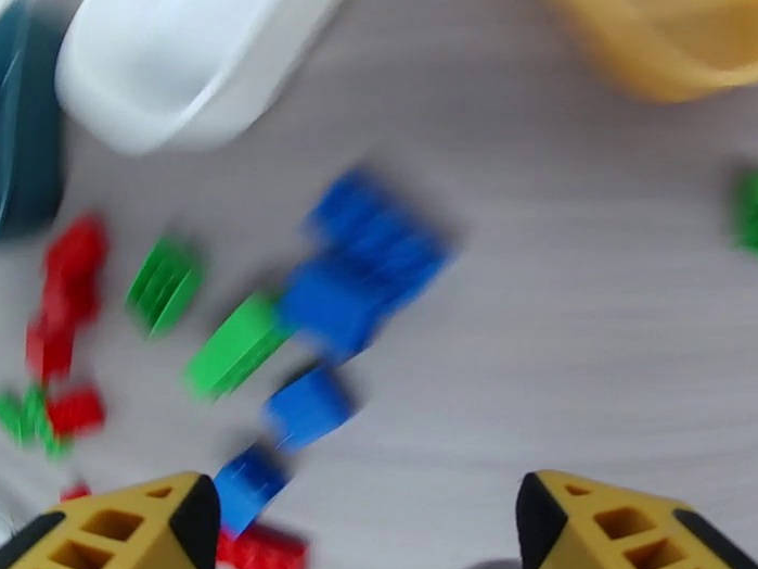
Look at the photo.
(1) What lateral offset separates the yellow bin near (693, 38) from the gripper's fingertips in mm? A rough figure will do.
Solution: right: 167 mm
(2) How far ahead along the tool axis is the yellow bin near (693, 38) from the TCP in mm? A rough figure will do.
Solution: 150 mm
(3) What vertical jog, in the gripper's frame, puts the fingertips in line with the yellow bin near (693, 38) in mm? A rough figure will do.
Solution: up: 118 mm
